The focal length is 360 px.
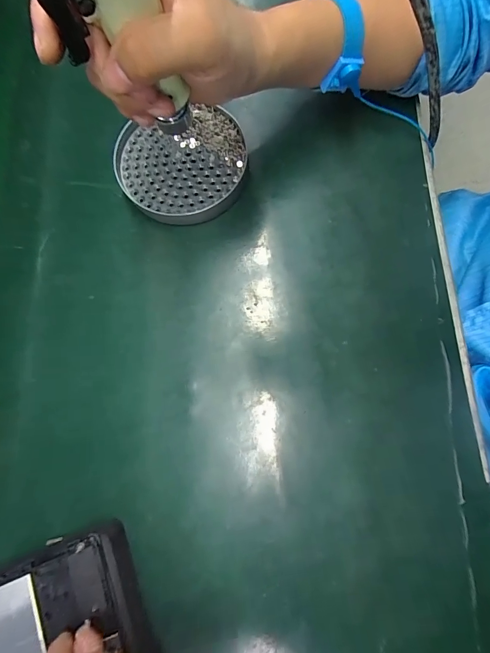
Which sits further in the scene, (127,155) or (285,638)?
(127,155)

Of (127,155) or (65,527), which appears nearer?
(65,527)

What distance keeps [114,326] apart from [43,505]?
5.36 inches

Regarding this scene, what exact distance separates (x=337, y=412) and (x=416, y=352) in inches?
3.10

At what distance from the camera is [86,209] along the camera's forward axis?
1.051 ft

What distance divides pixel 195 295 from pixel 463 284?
0.892 ft

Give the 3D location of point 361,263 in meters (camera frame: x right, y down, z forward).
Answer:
(0.099, -0.054, 0.294)

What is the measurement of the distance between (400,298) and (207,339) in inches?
6.35

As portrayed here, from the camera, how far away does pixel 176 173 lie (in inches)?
12.21

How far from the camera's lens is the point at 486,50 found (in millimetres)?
269

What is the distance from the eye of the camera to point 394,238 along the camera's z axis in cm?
29.4

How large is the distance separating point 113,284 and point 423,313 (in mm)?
258

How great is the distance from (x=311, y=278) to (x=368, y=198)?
0.300ft

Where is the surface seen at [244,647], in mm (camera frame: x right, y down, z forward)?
(1, 212, 266)

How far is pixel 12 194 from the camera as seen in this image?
328 millimetres

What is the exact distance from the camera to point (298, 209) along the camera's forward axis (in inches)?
12.20

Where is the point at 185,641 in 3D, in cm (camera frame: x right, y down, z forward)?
(-3.8, 20.5, 26.6)

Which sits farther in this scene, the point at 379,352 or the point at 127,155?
the point at 127,155

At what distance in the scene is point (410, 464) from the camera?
27.3cm

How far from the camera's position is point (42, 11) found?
150 millimetres

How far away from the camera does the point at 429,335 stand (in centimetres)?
28.4
